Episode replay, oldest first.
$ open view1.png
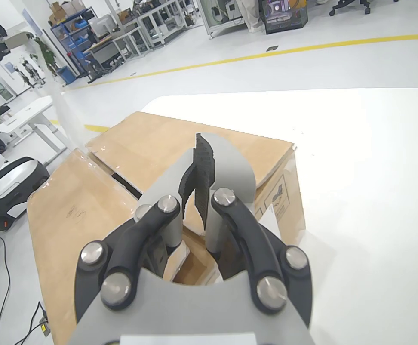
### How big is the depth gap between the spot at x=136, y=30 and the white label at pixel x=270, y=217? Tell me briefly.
Something like 414 cm.

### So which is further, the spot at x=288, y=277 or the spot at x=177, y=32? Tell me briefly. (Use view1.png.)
Looks like the spot at x=177, y=32.

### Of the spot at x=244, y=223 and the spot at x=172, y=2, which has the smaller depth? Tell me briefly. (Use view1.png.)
The spot at x=244, y=223 sits closer.

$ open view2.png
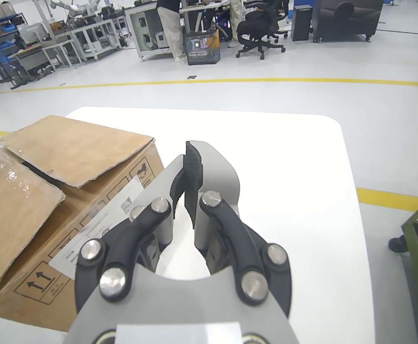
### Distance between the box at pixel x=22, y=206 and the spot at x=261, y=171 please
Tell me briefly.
About 38 cm.

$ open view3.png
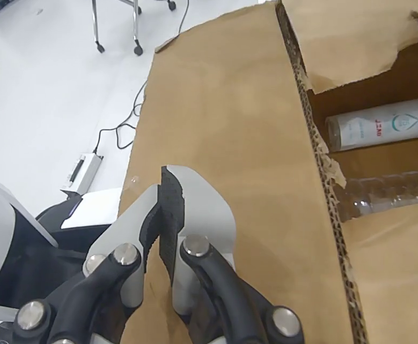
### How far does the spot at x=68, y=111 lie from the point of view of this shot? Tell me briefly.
Estimated at 171 cm.

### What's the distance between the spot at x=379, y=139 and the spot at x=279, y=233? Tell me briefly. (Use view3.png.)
Close to 22 cm.

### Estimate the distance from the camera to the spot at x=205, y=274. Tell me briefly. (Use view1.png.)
About 15 cm from the camera.

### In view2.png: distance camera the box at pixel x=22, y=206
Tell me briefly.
The camera is 18 cm from the box at pixel x=22, y=206.

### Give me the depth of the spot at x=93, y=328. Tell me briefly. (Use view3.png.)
6 cm from the camera.

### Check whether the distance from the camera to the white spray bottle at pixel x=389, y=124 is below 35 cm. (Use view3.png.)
Yep

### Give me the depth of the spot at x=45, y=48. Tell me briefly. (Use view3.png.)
246 cm.

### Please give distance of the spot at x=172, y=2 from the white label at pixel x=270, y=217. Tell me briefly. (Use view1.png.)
I'd say 574 cm.

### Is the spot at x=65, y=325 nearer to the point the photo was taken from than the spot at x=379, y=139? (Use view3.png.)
Yep

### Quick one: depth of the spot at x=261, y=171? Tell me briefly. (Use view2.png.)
Depth: 40 cm.

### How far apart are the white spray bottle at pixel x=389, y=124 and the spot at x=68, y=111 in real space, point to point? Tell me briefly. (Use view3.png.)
Roughly 190 cm in a straight line.

